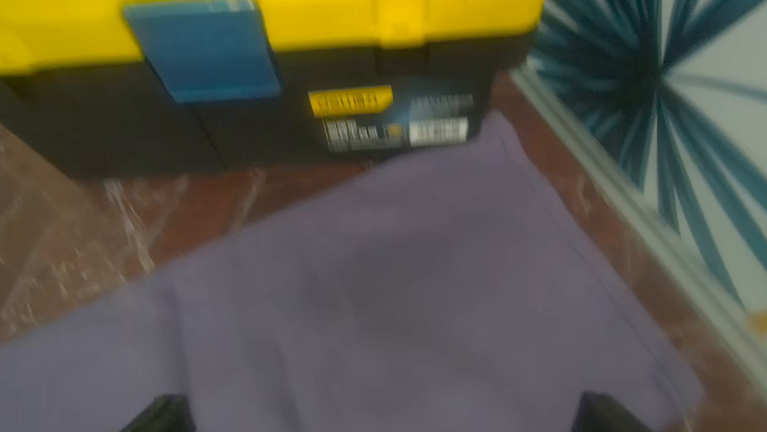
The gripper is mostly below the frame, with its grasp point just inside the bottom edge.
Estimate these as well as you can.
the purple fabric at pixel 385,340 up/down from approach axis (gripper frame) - Down by 0.117 m.
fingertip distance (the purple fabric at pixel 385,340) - 0.178 m.
